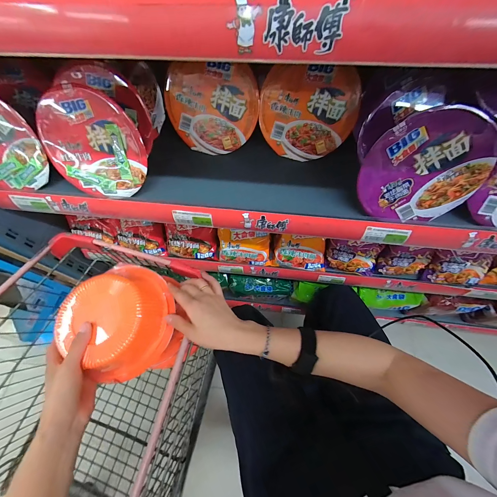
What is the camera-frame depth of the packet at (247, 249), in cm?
66.1
